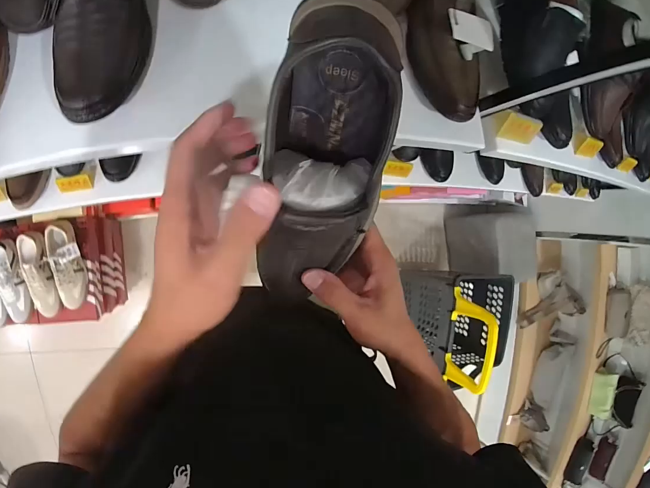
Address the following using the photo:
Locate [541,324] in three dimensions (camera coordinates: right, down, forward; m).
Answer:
(1.169, 0.376, 1.616)

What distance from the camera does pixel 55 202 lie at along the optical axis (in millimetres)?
579

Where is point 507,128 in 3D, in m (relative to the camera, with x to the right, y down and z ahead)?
(0.258, -0.161, 0.431)

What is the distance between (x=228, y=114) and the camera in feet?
0.74

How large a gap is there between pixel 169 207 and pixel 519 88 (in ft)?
1.38

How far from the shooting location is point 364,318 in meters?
0.31

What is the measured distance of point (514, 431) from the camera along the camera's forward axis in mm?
1654

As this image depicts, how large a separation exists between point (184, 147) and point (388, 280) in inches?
8.04

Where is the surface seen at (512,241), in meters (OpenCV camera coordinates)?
(0.850, -0.033, 1.455)

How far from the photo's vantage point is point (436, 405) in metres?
0.36

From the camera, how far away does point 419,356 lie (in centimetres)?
34.8

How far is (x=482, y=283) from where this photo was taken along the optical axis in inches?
57.57

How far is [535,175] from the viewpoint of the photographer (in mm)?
990

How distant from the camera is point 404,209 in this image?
5.439 ft

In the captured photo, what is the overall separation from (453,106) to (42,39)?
0.46 m
